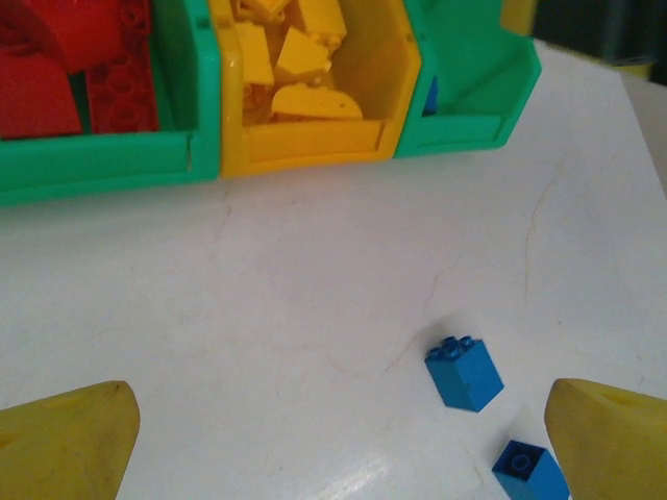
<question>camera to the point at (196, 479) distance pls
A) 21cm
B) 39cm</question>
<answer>A</answer>
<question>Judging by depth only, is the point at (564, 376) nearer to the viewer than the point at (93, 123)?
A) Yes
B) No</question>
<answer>B</answer>
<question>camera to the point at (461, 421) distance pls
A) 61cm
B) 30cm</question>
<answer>B</answer>
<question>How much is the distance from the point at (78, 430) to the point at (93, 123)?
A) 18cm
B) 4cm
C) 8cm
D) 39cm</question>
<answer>A</answer>
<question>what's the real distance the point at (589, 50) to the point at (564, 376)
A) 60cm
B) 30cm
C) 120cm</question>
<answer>B</answer>
